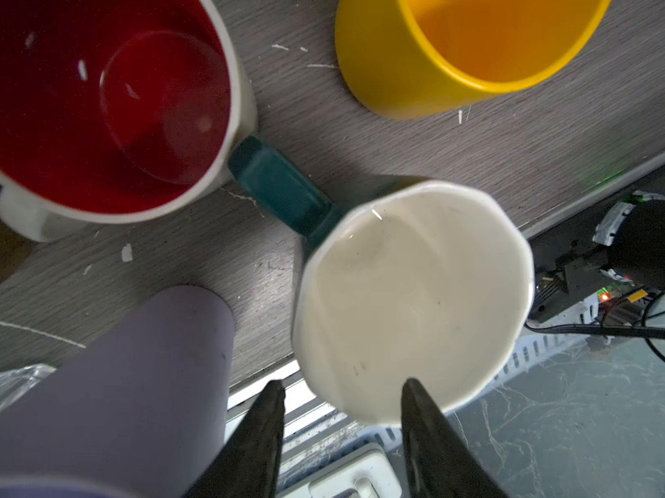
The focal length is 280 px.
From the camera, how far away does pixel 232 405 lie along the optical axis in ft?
0.730

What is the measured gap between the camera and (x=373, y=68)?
0.381 ft

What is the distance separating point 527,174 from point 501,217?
0.164 m

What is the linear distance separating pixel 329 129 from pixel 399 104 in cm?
5.6

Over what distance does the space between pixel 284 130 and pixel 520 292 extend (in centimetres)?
14.8

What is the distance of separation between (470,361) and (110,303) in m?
0.212

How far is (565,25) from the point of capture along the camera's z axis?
9.5cm

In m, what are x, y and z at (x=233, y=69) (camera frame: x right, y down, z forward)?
(-0.032, -0.055, 0.090)

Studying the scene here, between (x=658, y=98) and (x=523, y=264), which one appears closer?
(x=523, y=264)

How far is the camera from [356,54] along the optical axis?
0.124 meters

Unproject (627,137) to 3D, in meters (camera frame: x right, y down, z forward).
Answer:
(0.238, -0.084, 0.213)

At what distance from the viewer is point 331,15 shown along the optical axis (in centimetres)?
15.7

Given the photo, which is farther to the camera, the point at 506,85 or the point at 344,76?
the point at 344,76

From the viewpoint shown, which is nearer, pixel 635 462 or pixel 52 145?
pixel 52 145

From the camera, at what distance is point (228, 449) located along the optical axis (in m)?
0.063

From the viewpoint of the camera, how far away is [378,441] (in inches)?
9.98

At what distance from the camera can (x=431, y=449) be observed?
0.065m

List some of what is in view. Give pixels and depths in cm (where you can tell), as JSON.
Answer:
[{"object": "cream-inside teal mug", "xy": [406, 294]}, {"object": "red-inside white mug", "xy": [82, 107], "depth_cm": 13.7}]
